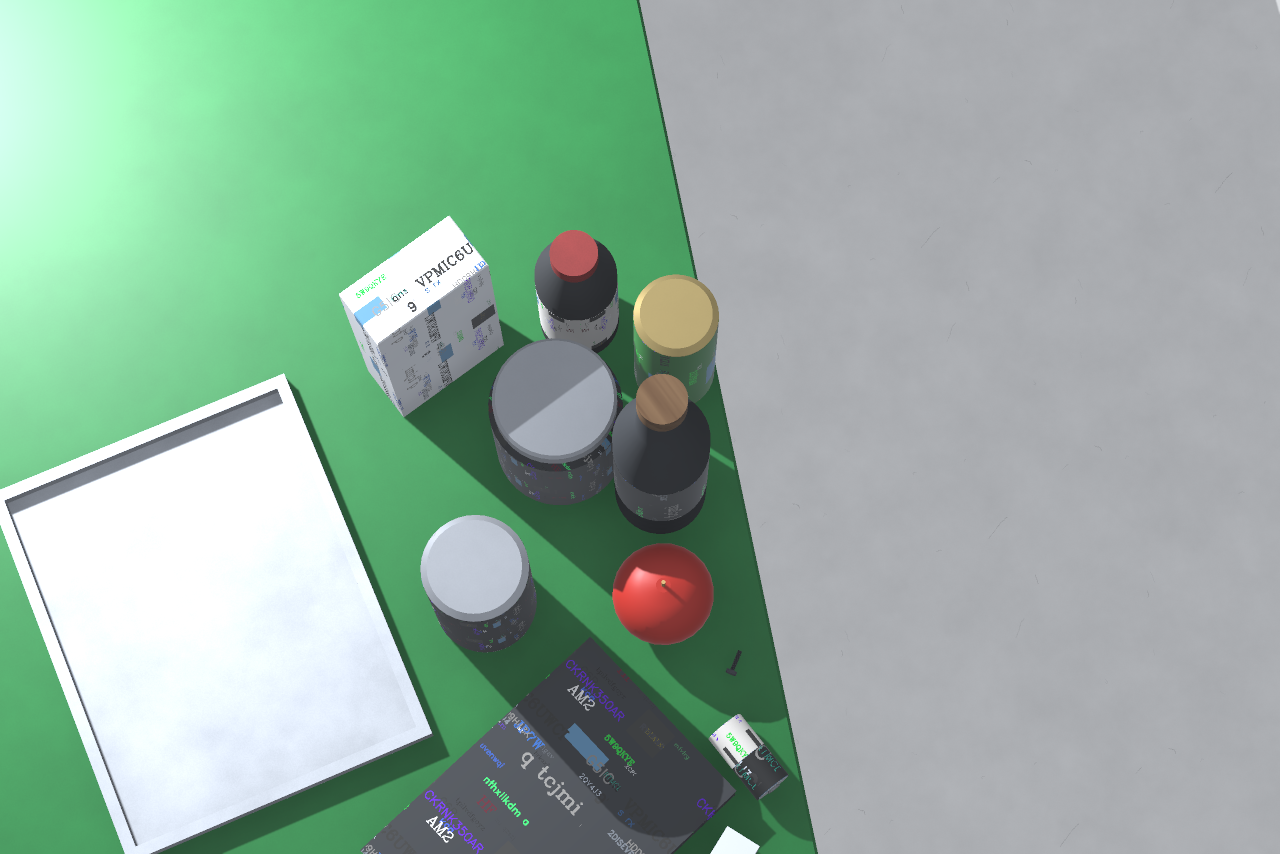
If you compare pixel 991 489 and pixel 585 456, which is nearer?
pixel 585 456

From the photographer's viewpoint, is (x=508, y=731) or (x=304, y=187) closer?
(x=508, y=731)

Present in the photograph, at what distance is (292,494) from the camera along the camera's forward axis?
1730mm

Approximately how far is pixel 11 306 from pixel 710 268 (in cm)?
82.4

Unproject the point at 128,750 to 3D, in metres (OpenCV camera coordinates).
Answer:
(-0.328, 0.207, 1.688)

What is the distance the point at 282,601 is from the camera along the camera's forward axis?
171.2 centimetres

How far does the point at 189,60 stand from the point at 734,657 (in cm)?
55.6

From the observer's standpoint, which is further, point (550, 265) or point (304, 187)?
point (304, 187)

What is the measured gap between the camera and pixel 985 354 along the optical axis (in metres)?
2.407

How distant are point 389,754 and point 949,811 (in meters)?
0.761

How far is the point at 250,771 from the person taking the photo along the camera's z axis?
1685 mm

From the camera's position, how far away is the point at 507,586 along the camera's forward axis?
1.593 metres

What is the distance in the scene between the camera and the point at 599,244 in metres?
1.664

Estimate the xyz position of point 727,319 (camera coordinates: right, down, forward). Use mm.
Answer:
(80, -99, 2416)

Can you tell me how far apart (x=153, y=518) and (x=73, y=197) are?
9.16 inches

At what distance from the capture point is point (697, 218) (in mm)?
2440

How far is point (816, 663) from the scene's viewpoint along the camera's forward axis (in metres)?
2.337
